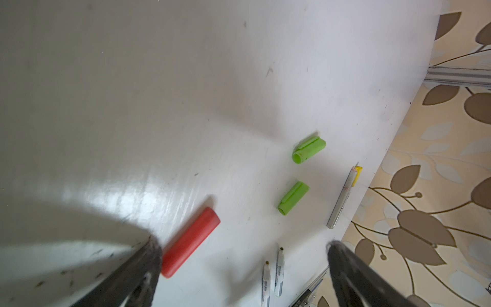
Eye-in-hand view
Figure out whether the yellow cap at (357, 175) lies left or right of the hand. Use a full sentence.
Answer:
With respect to the fingers, the yellow cap at (357, 175) is located on the right.
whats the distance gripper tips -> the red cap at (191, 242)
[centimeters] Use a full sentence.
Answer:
The red cap at (191, 242) sits 3.5 cm from the gripper's fingertips.
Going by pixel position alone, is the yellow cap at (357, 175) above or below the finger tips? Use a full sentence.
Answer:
In the photo, the yellow cap at (357, 175) is above the finger tips.
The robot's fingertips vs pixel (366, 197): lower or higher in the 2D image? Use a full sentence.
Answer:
The robot's fingertips are lower in the 2D image.
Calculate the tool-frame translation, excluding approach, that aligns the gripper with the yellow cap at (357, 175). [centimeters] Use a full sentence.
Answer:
The in-plane displacement from the gripper axis to the yellow cap at (357, 175) amounts to 22.2 cm to the right and 10.2 cm down.
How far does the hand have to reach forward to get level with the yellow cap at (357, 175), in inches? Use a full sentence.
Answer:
In the pointing direction, the distance still to close between the jaws and the yellow cap at (357, 175) is 8.6 in.
